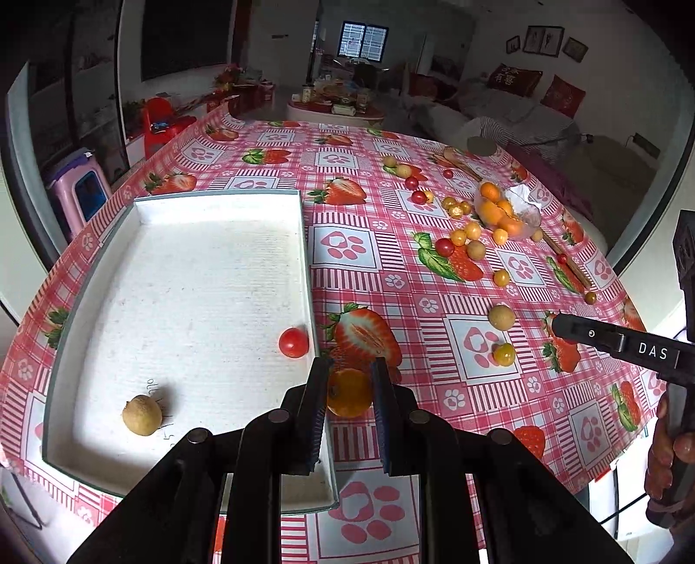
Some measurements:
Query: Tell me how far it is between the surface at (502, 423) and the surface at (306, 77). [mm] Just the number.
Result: 5485
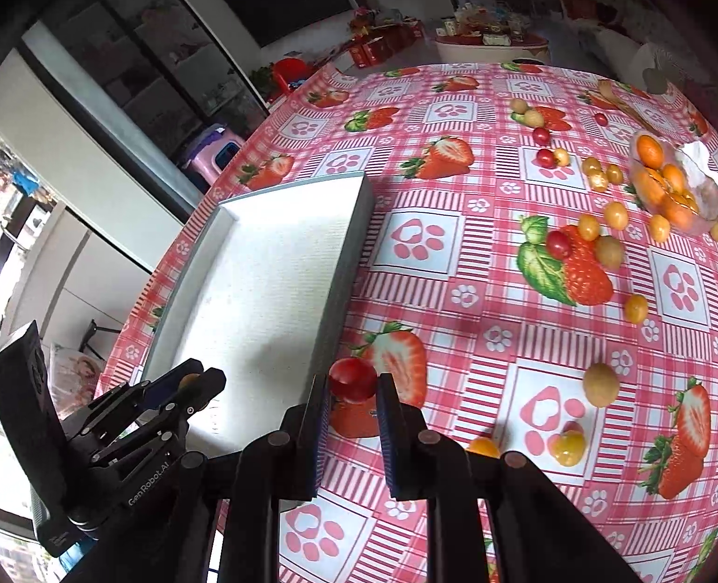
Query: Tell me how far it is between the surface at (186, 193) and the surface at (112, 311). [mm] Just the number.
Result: 662
